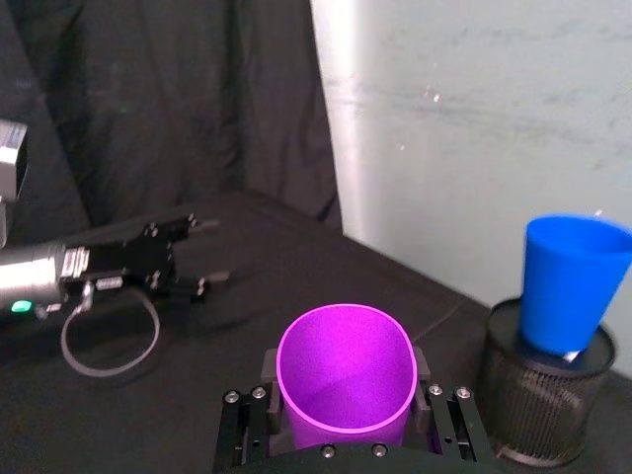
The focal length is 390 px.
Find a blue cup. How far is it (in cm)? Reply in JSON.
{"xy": [578, 256], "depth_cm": 22.4}
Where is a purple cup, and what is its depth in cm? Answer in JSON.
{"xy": [346, 355], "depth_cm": 17.0}
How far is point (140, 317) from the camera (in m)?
0.485
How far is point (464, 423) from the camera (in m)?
0.130
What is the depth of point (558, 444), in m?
0.283
